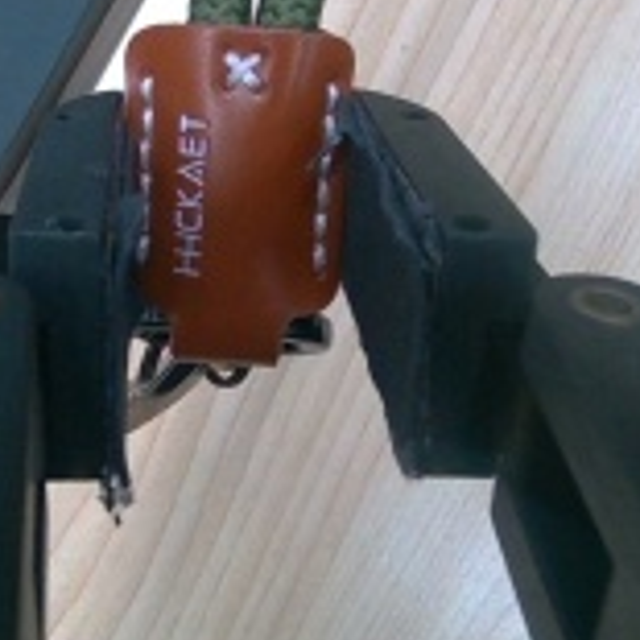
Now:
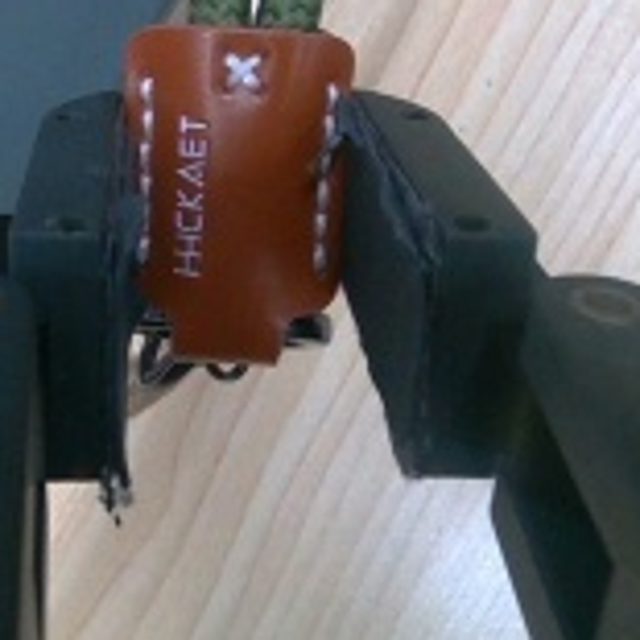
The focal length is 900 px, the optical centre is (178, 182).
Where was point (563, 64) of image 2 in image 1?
[471, 29]
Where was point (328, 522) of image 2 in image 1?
[274, 453]
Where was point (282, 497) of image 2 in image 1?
[232, 430]
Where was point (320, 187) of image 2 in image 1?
moved
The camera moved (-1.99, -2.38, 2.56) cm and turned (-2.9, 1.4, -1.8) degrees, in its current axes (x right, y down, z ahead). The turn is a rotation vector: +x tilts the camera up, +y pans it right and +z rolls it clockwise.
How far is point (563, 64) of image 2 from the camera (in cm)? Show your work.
In image 1: (471, 29)
Lens distortion: small
Without the rotation = (471, 29) rotated by (2.9, -1.4, 1.8) degrees = (455, -8)
Shift in x = 455 − 563 = -108 px
Pixels from centre = 455 − 178 = 277 px
Depth = (focal length × move right − pixels from centre × move ahead) ÷ shift = (900 × (-1.99) − 277 × 2.56) ÷ (-108) = (-1791 − 709.12) ÷ (-108) = -2500.12 ÷ (-108) = 23.1 cm
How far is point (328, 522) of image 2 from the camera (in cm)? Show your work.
In image 1: (274, 453)
Lens distortion: small
Without the rotation = (274, 453) rotated by (2.9, -1.4, 1.8) degrees = (243, 406)
Shift in y = 406 − 522 = -116 px
Pixels from centre = 406 − 182 = 224 px
Depth = (focal length × move down − pixels from centre × move ahead) ÷ shift = (900 × (-2.38) − 224 × 2.56) ÷ (-116) = (-2142 − 573.44) ÷ (-116) = -2715.44 ÷ (-116) = 23.4 cm
